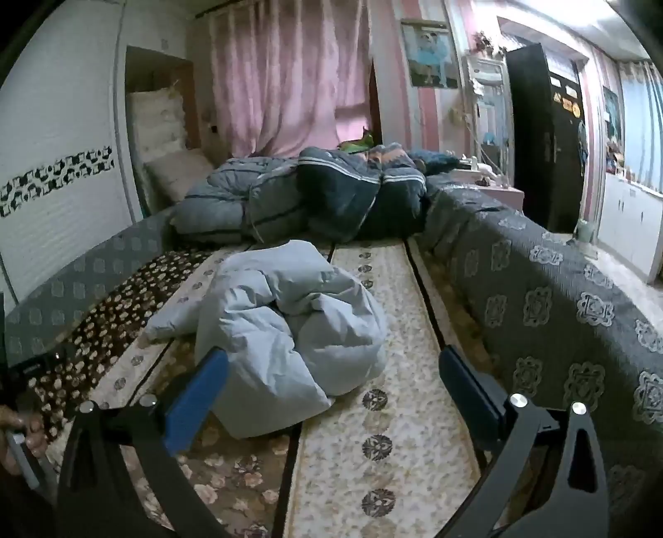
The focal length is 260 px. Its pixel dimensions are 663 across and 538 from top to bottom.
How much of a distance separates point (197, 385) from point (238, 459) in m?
0.36

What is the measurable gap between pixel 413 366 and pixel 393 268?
1.418ft

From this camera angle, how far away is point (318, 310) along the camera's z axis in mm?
381

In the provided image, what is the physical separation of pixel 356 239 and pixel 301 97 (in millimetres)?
1377

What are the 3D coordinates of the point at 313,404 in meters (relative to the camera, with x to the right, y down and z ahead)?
(-0.028, 0.186, 0.328)

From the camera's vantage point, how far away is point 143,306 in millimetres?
798

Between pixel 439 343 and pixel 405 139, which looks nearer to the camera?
pixel 439 343

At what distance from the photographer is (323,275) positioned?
0.42 meters

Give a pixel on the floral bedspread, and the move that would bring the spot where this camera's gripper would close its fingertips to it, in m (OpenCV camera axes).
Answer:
[394,414], offset (0.104, 0.206, 0.250)

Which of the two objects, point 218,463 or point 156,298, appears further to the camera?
point 156,298

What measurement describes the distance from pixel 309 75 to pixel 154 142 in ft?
4.35

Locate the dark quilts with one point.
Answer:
[315, 195]

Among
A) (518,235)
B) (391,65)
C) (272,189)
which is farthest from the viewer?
(391,65)

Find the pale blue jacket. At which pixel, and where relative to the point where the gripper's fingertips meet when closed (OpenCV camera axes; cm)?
(286, 319), offset (-7.6, 3.9, 27.4)

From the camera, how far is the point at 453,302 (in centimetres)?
61.0

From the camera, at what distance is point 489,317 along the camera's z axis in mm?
472

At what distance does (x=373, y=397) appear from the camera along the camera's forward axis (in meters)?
0.42

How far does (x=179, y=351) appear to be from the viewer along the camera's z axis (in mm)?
577

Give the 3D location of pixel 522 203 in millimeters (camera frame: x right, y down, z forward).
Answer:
(1148, -418, 1195)

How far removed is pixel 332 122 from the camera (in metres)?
1.81
